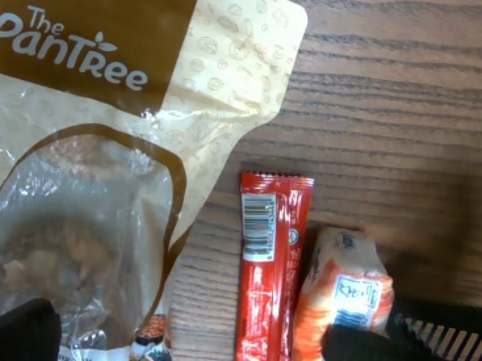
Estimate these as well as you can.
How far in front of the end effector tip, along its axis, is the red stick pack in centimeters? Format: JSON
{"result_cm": 10.1}
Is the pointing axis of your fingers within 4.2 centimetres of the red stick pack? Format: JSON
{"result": true}
